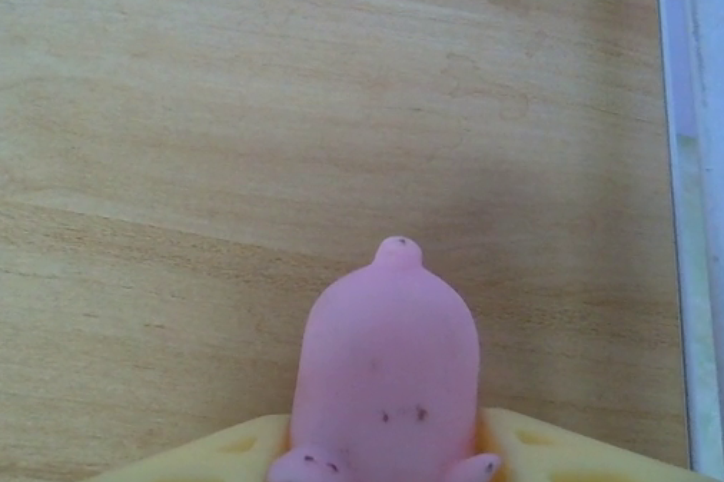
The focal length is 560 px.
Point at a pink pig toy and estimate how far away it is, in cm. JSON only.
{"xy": [382, 475], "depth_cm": 7.0}
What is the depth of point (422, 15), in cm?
13.9
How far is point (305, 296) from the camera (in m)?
0.11
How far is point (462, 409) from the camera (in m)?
0.07
